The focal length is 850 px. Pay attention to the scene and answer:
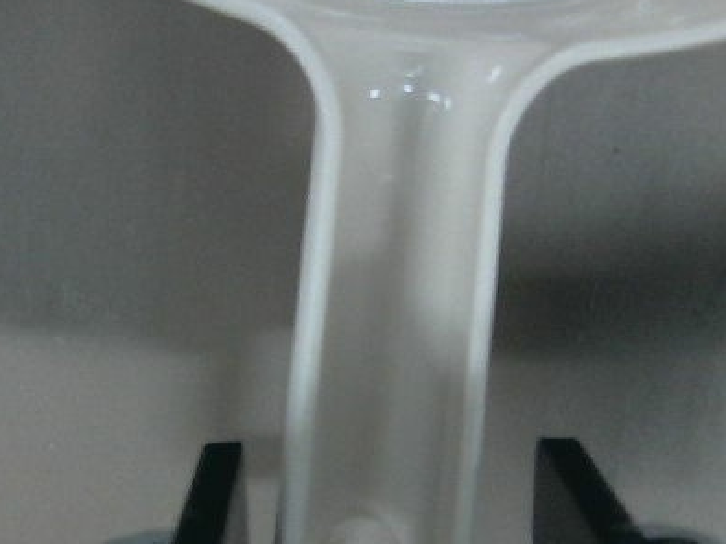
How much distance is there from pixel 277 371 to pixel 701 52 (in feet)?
0.415

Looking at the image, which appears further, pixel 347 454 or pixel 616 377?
pixel 616 377

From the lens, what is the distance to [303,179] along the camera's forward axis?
0.668 feet

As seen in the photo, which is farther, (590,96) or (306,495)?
(590,96)

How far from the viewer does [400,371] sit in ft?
0.524

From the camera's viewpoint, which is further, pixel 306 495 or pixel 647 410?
pixel 647 410

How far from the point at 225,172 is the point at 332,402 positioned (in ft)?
0.229

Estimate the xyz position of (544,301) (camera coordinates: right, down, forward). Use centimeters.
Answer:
(4.5, 0.7, 21.2)

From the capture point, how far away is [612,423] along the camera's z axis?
21.7 cm

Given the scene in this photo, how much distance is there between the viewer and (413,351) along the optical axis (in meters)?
0.158

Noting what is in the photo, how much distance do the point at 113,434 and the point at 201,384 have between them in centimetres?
2.6

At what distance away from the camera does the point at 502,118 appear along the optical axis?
15.0cm

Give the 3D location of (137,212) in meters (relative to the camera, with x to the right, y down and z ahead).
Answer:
(-0.054, -0.014, 0.202)

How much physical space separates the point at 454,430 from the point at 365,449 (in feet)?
0.065

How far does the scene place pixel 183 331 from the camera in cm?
20.6

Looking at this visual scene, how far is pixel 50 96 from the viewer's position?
0.197m

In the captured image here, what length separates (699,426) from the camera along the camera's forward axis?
0.218 metres

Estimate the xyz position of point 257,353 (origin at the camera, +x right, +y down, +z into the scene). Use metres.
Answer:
(-0.026, 0.020, 0.207)

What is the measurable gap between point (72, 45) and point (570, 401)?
5.79 inches

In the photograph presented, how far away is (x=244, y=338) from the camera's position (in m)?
0.207

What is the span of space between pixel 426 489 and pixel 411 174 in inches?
2.30
